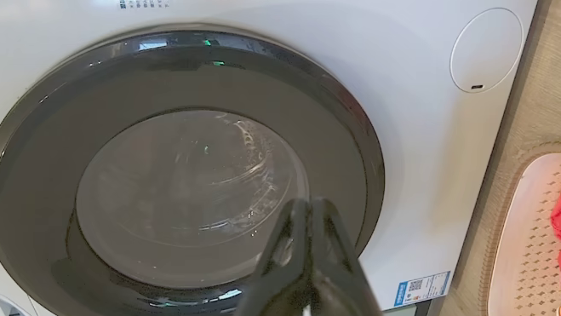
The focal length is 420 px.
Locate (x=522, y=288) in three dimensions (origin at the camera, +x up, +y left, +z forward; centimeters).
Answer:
(-16.1, -29.7, 50.2)

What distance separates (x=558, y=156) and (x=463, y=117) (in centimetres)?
20.9

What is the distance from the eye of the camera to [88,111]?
17.26 inches

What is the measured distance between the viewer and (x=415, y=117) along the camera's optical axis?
1.850 ft

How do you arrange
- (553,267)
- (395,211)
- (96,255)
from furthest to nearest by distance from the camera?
(395,211) → (96,255) → (553,267)

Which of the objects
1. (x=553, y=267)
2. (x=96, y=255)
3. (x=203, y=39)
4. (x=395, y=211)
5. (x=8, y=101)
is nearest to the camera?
(x=203, y=39)

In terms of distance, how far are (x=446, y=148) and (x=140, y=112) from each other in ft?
1.388

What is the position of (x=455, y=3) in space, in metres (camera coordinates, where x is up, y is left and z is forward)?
(0.188, -0.214, 0.492)

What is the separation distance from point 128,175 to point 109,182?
0.92 inches

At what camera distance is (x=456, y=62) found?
0.532 meters

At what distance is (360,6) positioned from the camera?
469 mm

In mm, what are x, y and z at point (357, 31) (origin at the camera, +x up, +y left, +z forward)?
(149, -89, 482)

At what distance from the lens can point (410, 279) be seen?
750 mm

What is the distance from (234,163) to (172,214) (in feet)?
0.372

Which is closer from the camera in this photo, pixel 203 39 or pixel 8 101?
pixel 203 39

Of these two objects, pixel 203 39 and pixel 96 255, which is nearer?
pixel 203 39

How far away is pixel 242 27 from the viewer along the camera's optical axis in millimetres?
453

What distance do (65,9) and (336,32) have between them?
283 mm

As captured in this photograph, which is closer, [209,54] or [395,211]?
[209,54]

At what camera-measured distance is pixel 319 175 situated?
0.554 m

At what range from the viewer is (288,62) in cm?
44.0

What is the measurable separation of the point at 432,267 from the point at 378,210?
0.235 meters

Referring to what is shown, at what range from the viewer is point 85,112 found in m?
0.439
